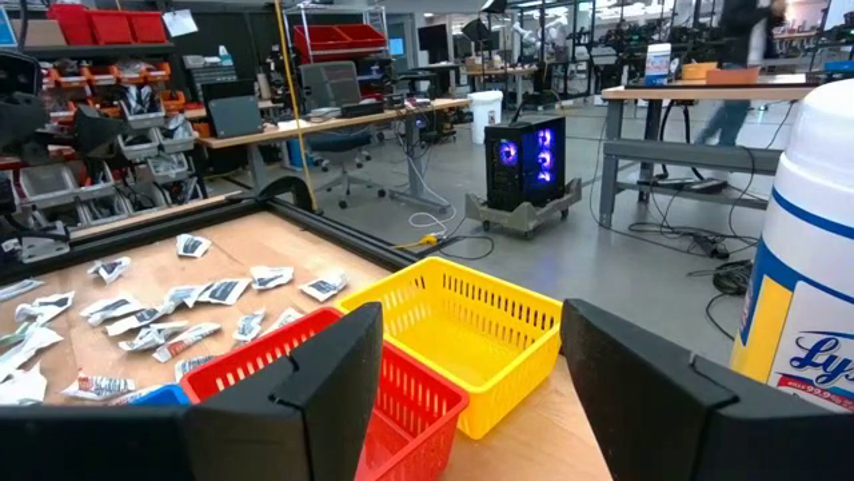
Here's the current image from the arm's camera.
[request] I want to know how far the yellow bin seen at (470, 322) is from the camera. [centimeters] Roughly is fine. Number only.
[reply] 38
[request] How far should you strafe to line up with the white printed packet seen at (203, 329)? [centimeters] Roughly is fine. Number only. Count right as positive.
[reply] -23
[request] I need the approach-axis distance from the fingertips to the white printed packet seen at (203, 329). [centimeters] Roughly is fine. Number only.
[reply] 27
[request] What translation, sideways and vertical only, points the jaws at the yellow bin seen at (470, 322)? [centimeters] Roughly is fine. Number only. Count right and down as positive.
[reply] [3, 14]
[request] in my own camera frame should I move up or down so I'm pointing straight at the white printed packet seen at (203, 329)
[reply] down
